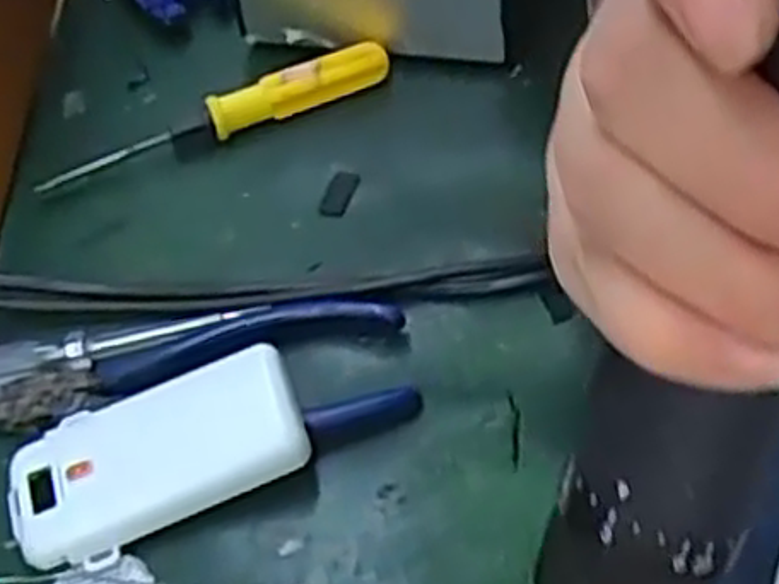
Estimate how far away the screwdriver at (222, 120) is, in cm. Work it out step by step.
Edge pixels: (38, 186), (391, 61)
Actual span across the view ≈ 16.2 cm
Apparent span = sqrt((391 - 38)^2 + (186 - 61)^2) = 374 px
Focal length ≈ 1100 px
Distance = focal length * actual span / apparent span = 1100 * 16.2 / 374 = 47.6 cm
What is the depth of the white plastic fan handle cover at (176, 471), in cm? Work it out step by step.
Edge pixels: (8, 517), (297, 406)
Actual span across the view ≈ 10.1 cm
Apparent span = sqrt((297 - 8)^2 + (517 - 406)^2) = 310 px
Distance = focal length * actual span / apparent span = 1100 * 10.1 / 310 = 35.8 cm
